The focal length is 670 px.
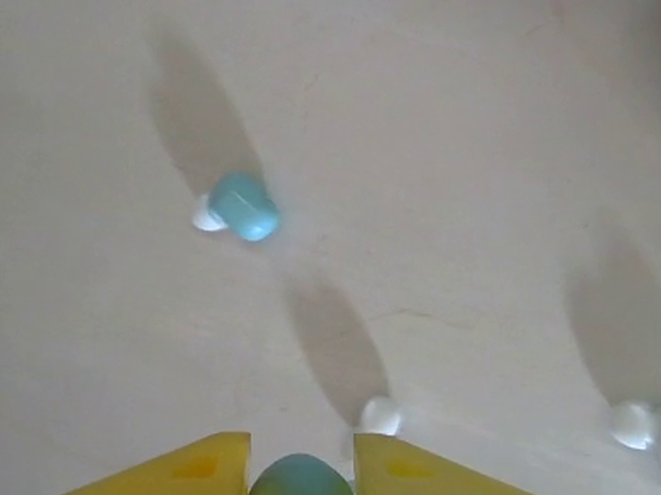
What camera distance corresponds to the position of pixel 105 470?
239 millimetres

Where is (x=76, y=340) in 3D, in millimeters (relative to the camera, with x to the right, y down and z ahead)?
(-90, 33, 234)

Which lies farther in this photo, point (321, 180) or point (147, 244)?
point (147, 244)

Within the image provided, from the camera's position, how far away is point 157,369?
225mm

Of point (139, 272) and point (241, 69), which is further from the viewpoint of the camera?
point (139, 272)

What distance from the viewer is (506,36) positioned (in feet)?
0.575

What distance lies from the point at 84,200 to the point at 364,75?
4.11 inches

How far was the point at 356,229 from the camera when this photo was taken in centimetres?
19.6

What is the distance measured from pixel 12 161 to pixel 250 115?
93 millimetres

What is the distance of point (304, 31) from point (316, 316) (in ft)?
0.276

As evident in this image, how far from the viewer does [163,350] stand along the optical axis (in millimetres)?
223

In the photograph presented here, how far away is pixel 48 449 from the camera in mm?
246

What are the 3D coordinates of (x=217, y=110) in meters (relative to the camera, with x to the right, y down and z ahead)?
(-0.035, -0.042, 0.203)

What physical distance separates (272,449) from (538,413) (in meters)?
0.083

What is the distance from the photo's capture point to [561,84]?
17.3 cm

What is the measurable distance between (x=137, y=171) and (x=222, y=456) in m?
0.150

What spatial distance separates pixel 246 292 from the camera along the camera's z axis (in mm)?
210

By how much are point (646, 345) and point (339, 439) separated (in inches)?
3.59

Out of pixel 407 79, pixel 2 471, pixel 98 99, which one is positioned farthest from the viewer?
pixel 2 471

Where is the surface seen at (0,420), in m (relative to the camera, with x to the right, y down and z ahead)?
(-0.126, 0.066, 0.251)

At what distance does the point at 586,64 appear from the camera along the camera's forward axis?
0.560ft

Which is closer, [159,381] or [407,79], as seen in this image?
[407,79]

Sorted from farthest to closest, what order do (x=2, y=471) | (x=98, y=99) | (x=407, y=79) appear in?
(x=2, y=471) → (x=98, y=99) → (x=407, y=79)
